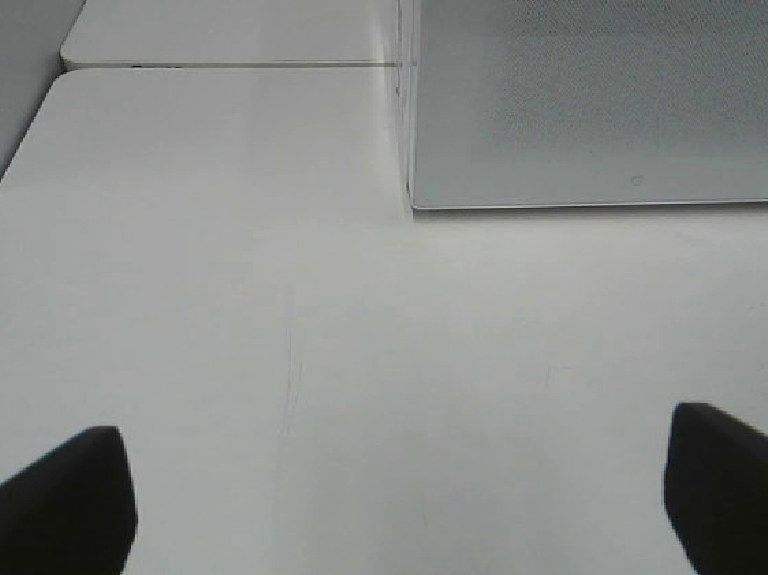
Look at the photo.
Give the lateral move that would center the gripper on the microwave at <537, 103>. 3.9 inches right
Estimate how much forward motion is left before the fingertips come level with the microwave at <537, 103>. 15.3 inches
